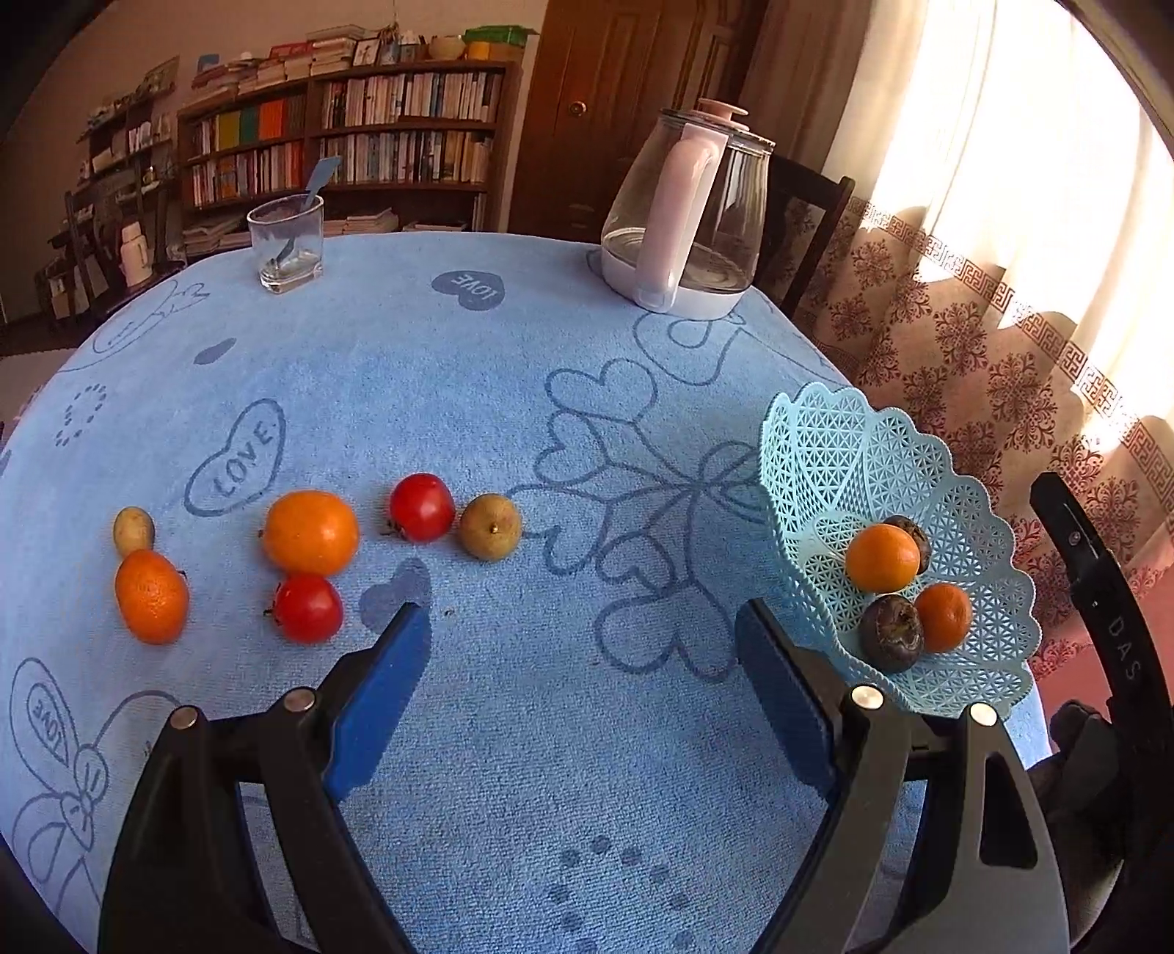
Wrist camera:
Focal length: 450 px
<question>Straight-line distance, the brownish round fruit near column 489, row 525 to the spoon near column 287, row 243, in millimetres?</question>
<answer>334 millimetres</answer>
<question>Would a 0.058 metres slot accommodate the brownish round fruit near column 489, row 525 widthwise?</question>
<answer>yes</answer>
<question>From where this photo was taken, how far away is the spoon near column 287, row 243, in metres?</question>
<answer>0.289 metres</answer>
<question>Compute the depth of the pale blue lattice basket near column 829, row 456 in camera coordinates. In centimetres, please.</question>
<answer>25.6 centimetres</answer>
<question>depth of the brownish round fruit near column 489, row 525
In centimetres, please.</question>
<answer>17.7 centimetres</answer>
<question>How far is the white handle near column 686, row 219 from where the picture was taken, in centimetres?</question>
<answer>28.0 centimetres</answer>
